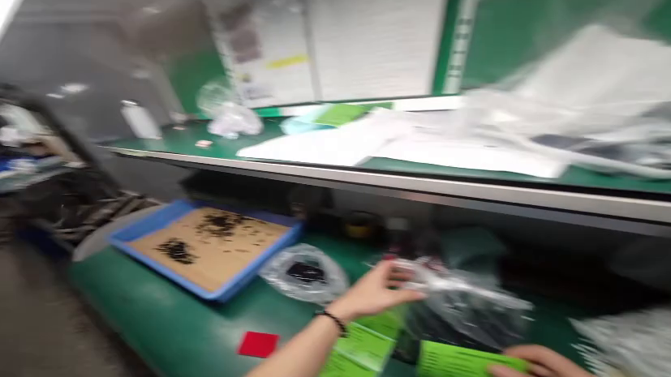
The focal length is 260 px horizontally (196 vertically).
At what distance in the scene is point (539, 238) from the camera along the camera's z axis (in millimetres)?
692

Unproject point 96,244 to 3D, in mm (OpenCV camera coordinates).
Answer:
(-1137, 344, 1009)

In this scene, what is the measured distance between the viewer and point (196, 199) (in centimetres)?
86.6

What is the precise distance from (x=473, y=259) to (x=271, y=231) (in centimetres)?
51.6

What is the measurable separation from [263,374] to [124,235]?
2.595ft

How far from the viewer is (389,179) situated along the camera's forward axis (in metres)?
0.298

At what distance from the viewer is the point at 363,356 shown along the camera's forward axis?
0.421 m

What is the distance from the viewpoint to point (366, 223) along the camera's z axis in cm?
75.2

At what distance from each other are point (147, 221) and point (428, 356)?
0.939 m

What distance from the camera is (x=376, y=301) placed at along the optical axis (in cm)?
36.7

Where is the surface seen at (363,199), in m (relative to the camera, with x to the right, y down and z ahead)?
(0.075, 0.043, 0.787)

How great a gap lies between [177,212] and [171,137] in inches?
14.18

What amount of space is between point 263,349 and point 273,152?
480mm

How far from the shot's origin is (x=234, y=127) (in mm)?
550

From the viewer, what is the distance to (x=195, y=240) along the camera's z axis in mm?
735

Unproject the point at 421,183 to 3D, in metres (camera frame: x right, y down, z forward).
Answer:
(0.085, -0.005, 0.290)

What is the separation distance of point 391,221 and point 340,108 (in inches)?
15.76

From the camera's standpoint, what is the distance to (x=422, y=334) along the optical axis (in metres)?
0.440
